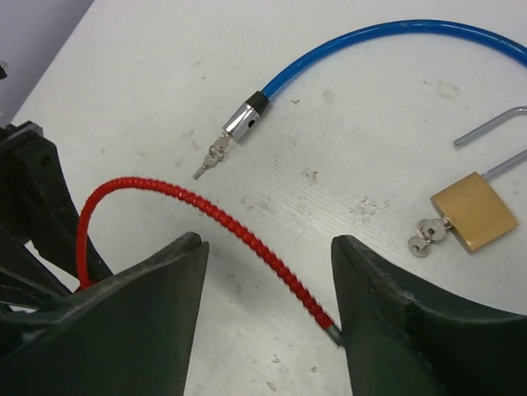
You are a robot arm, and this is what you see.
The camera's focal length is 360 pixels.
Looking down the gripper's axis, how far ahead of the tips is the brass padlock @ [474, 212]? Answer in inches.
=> Approx. 4.0 inches.
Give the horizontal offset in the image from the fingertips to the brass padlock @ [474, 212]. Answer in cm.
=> 17.3 centimeters to the right.
